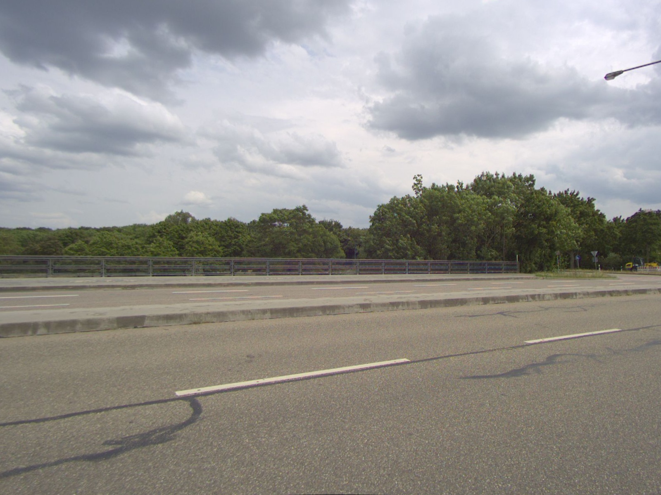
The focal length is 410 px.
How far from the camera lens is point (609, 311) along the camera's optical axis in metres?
10.1

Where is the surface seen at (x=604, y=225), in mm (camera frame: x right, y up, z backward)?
(49821, 3780, -72723)

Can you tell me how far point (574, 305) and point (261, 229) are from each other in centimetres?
6634

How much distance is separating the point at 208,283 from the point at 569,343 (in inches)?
639

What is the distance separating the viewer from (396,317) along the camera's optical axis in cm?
882

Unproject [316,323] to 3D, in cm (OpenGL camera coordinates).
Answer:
(-26, -140, -781)

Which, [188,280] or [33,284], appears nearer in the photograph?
[33,284]

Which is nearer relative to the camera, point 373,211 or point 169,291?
point 169,291

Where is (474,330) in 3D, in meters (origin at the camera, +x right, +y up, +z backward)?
(2.71, -1.50, -7.54)

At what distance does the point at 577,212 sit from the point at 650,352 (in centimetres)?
7931

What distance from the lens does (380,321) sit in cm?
823

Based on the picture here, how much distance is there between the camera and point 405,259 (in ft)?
110

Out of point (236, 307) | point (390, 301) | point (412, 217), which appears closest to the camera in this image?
point (236, 307)

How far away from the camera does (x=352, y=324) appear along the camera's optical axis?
7847mm

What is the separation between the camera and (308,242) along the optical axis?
68.9m

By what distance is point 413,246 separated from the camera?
33222 millimetres

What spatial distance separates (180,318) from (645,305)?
12240mm

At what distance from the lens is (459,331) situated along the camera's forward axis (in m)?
7.41

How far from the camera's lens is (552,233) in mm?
40515

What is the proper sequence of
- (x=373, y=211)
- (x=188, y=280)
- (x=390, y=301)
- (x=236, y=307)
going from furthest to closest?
(x=373, y=211) > (x=188, y=280) > (x=390, y=301) > (x=236, y=307)

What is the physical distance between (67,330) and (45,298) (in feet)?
25.6

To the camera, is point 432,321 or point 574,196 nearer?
point 432,321

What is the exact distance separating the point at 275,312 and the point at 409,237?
3030 cm
